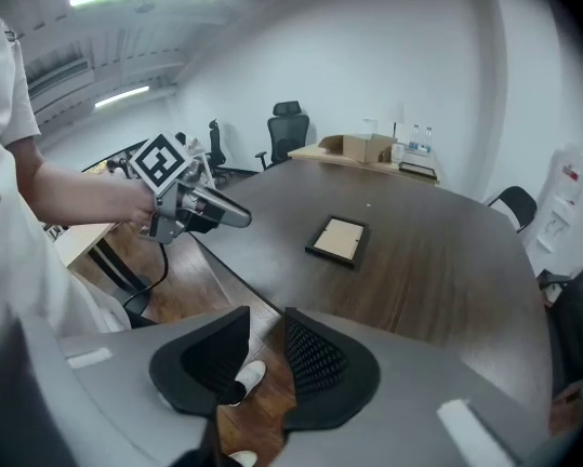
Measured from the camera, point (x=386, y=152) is 776 millimetres away.
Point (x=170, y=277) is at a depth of 1006 millimetres.
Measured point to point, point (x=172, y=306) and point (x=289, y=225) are 973 millimetres apart.
